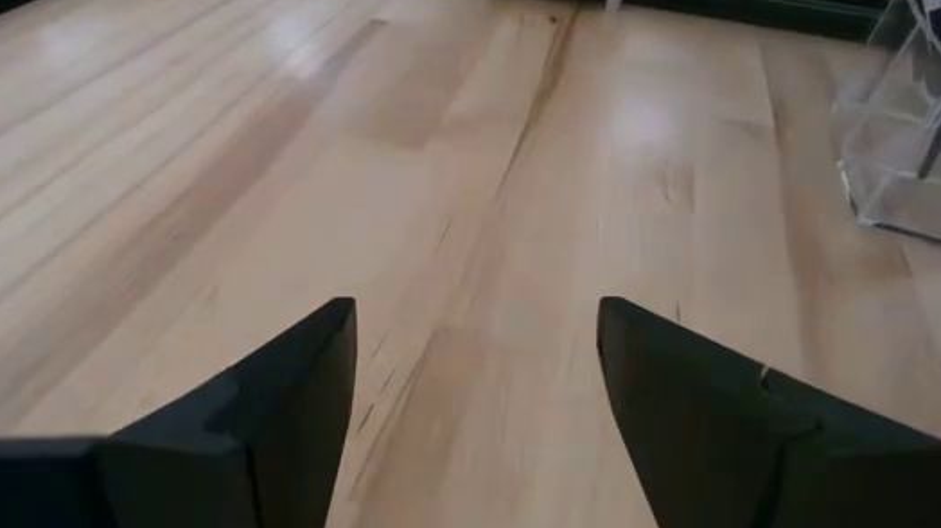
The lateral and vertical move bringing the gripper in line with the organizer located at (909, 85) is 21cm to the right and 3cm up.
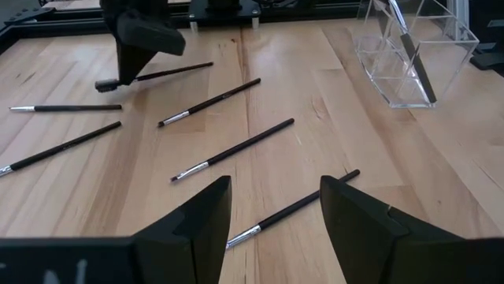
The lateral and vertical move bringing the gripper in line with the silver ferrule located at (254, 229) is 1cm to the left and 7cm down.
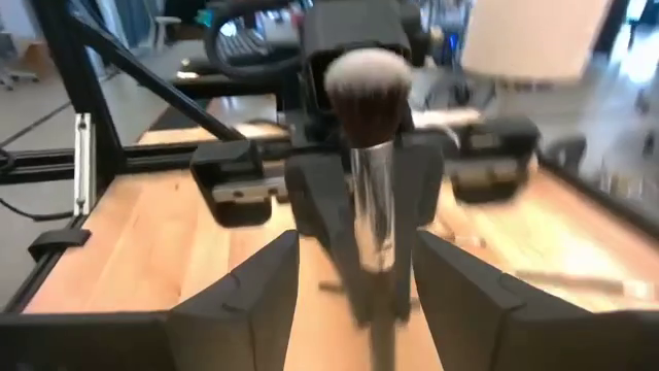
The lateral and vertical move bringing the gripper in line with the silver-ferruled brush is 0cm to the right and 5cm up.
